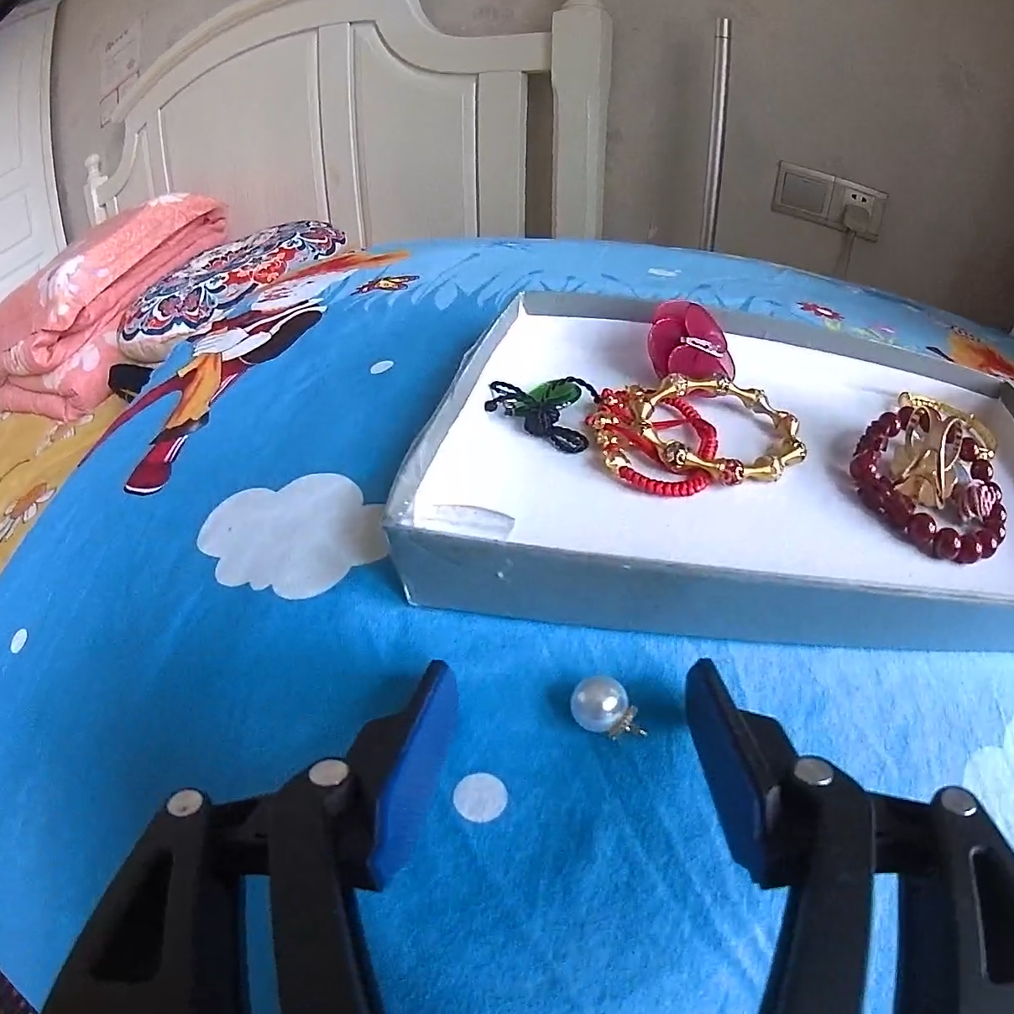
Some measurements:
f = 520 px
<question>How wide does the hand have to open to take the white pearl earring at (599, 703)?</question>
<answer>1.3 cm</answer>
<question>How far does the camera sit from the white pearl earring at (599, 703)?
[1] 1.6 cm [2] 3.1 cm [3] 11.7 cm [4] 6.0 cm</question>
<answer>[3]</answer>
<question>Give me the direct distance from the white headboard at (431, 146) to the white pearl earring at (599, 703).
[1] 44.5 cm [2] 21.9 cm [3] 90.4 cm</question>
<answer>[3]</answer>
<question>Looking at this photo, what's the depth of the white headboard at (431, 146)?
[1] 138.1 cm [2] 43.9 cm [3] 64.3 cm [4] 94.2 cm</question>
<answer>[3]</answer>
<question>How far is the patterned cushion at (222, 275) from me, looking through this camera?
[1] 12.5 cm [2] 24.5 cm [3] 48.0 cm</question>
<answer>[3]</answer>
